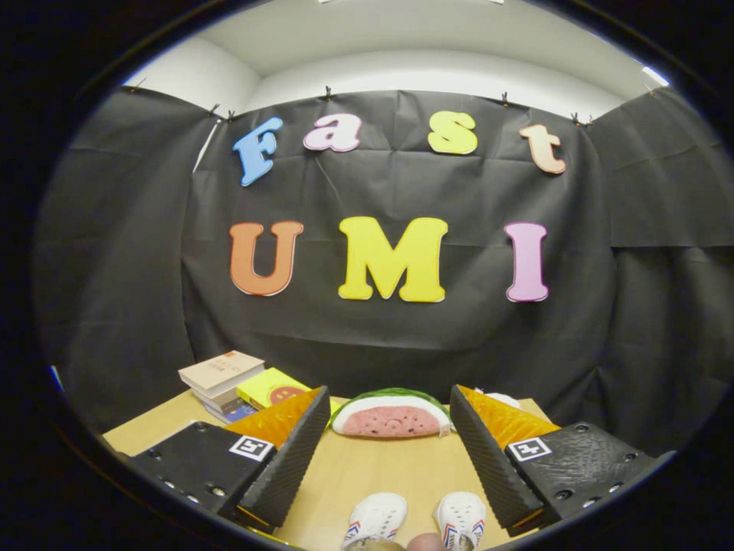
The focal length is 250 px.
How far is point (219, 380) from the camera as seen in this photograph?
0.551 metres

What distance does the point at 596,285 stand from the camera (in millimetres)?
631

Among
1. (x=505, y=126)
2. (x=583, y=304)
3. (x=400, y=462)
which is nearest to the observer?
(x=400, y=462)

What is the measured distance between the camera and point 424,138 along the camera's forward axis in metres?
0.809

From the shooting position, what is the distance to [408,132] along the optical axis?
2.692 feet

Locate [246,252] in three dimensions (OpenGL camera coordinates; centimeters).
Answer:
(-49.8, 10.7, -92.4)

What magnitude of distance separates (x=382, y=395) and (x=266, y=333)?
0.557m

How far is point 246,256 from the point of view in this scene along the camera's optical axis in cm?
92.2

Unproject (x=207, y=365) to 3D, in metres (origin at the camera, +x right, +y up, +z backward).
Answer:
(-0.547, -0.332, -0.639)

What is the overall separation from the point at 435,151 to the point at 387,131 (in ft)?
0.749

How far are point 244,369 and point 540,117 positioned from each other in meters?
1.677

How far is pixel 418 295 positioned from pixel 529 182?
659mm

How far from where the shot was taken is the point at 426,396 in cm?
52.3

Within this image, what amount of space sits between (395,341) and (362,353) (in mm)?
122

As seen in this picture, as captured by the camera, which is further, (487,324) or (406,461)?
(487,324)

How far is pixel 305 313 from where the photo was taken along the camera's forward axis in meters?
0.854

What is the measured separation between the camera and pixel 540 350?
0.682 meters

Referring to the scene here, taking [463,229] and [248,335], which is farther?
[248,335]

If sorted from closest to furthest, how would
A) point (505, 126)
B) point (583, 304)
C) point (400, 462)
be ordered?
point (400, 462), point (583, 304), point (505, 126)

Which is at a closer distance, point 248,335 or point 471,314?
point 471,314

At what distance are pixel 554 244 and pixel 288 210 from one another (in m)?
1.012

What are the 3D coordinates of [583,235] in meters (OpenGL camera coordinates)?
(0.818, 0.188, -0.657)

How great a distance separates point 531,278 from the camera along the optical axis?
0.695m
